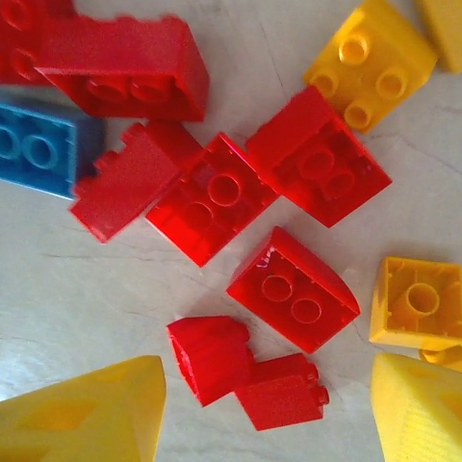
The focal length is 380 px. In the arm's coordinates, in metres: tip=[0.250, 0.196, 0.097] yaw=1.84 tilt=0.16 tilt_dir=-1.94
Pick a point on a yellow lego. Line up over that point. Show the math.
Yellow lego: pixel (376, 62)
Going straight down, the gripper lands at: (285, 265)
Gap right in the picture ≈ 0.029 m
Gap up in the picture ≈ 0.074 m
Picture right, in the arm's axes = (cos(yaw), sin(yaw)) = (cos(1.84), sin(1.84)) = (-0.266, 0.964)
Picture up, in the arm's axes = (-sin(yaw), cos(yaw)) = (-0.964, -0.266)
Move = gap right × picture right + gap up × picture up = 0.029 × (-0.266, 0.964) + 0.074 × (-0.964, -0.266) = (-0.079, 0.008) m
New position = tip + move = (0.250, 0.196) + (-0.079, 0.008) = (0.171, 0.204) m
Length of the move = √((-0.079)² + 0.008²) = 0.079 m
Lined up before the move (within 0.02 m)? 0.079 ≥ 0.02, so no
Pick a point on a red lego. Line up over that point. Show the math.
Red lego: pixel (285, 284)
Going straight down, the gripper lands at: (285, 265)
Gap right in the picture ≈ 0.000 m
Gap up in the picture ≈ -0.009 m
Picture right, in the arm's axes = (cos(yaw), sin(yaw)) = (cos(1.84), sin(1.84)) = (-0.266, 0.964)
Picture up, in the arm's axes = (-sin(yaw), cos(yaw)) = (-0.964, -0.266)
Move = gap right × picture right + gap up × picture up = 0.000 × (-0.266, 0.964) + (-0.009) × (-0.964, -0.266) = (0.009, 0.002) m
New position = tip + move = (0.250, 0.196) + (0.009, 0.002) = (0.259, 0.198) m
Length of the move = √(0.009² + 0.002²) = 0.009 m
Lined up before the move (within 0.02 m)? 0.009 < 0.02, so yes
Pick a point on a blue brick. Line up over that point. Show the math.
Blue brick: pixel (32, 143)
Going straight down, the gripper lands at: (285, 265)
Gap right in the picture ≈ -0.101 m
Gap up in the picture ≈ 0.049 m
Picture right, in the arm's axes = (cos(yaw), sin(yaw)) = (cos(1.84), sin(1.84)) = (-0.266, 0.964)
Picture up, in the arm's axes = (-sin(yaw), cos(yaw)) = (-0.964, -0.266)
Move = gap right × picture right + gap up × picture up = -0.101 × (-0.266, 0.964) + 0.049 × (-0.964, -0.266) = (-0.020, -0.110) m
New position = tip + move = (0.250, 0.196) + (-0.020, -0.110) = (0.230, 0.086) m
Length of the move = √((-0.020)² + (-0.110)²) = 0.112 m
Lined up before the move (within 0.02 m)? 0.112 ≥ 0.02, so no
